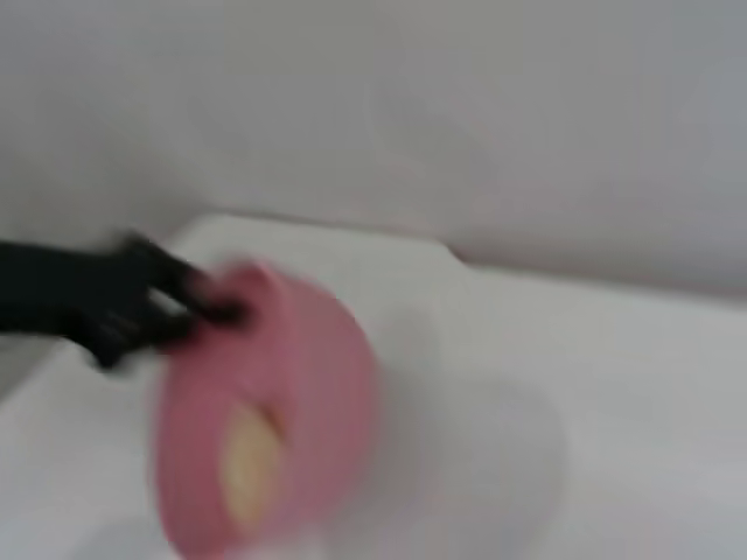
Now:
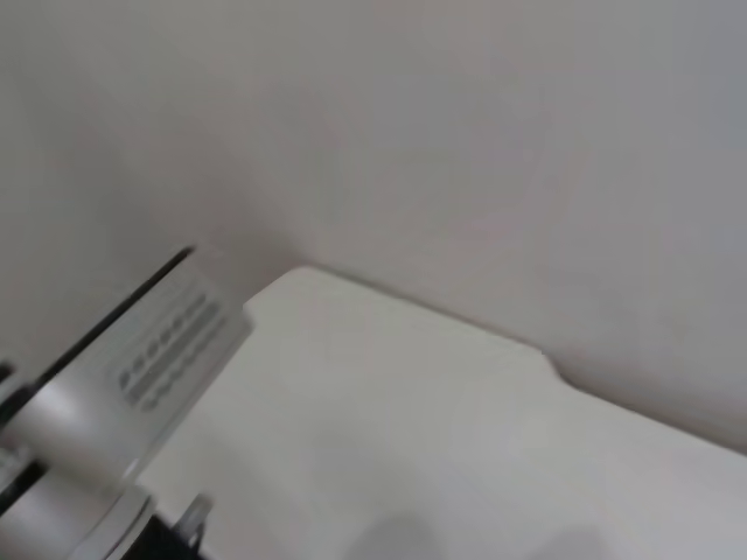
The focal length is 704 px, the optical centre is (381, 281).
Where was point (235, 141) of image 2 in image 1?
[77, 72]
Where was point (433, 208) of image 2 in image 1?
[279, 92]
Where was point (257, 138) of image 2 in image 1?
[96, 62]
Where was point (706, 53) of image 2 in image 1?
out of view
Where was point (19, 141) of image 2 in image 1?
out of view
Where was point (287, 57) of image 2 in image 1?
out of view
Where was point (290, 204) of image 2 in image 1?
[149, 128]
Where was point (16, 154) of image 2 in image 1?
out of view
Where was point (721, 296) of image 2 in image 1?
[546, 109]
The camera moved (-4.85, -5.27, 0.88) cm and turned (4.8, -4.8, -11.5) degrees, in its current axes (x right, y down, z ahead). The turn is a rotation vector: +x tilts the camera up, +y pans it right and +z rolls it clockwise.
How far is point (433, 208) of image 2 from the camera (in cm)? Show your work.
In image 1: (279, 92)
Lens distortion: small
Without the rotation = (279, 92) rotated by (-4.8, 4.8, 11.5) degrees = (372, 144)
Shift in y = 144 − 208 = -64 px
Pixels from centre = 144 − 281 = -137 px
Depth = (focal length × move down − pixels from centre × move ahead) / shift = (704 × (-5.27) − (-137) × 0.88) / (-64) = (-3710.08 − (-120.56)) / (-64) = -3589.52 / (-64) = 56.1 cm
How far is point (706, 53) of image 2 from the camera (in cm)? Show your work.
In image 1: out of view, so can't triangulate
Depth by eye ≈ 33.6 cm
